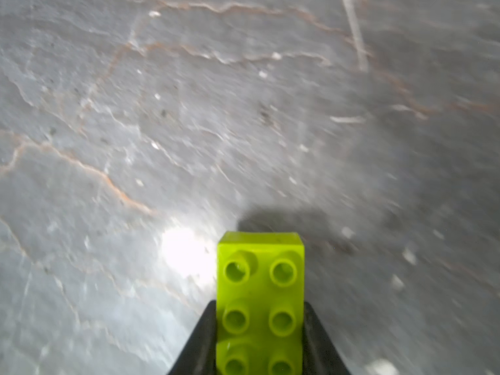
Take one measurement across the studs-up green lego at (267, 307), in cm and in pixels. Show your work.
Real size ~ 3.1 cm
Opposite edges: (216, 307), (303, 308)
Size in the image = sqrt((303 - 216)**2 + (308 - 307)**2) = 87 px
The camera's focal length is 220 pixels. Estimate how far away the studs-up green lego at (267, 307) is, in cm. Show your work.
Depth = focal length * real size / size in the image = 220 * 3.1 / 87 = 7.8 cm
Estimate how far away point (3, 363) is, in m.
0.122
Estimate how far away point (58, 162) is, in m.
0.114
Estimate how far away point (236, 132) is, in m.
0.104
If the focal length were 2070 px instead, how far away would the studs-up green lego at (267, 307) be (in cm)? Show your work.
Depth = focal length * real size / size in the image = 2070 * 3.1 / 87 = 73.8 cm
